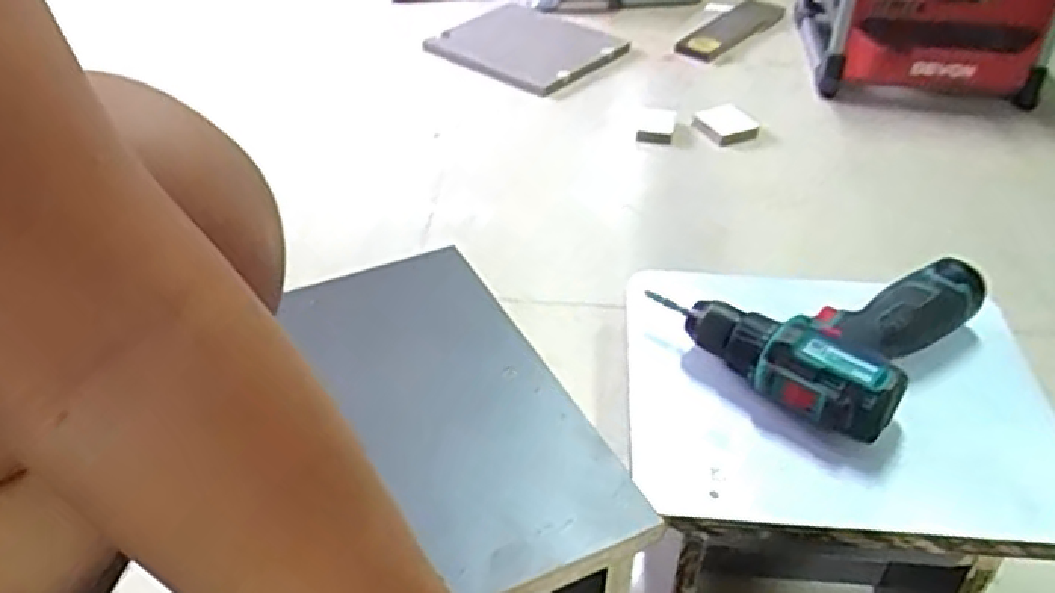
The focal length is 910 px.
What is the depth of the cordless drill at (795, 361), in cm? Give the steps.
Endpoints: (683, 327), (986, 292)
Physical size ≈ 23.5 cm
Size in the image = sqrt((986 - 683)^2 + (327 - 292)^2) = 305 px
Distance from the camera = focal length * physical size / size in the image = 910 * 23.5 / 305 = 70.1 cm
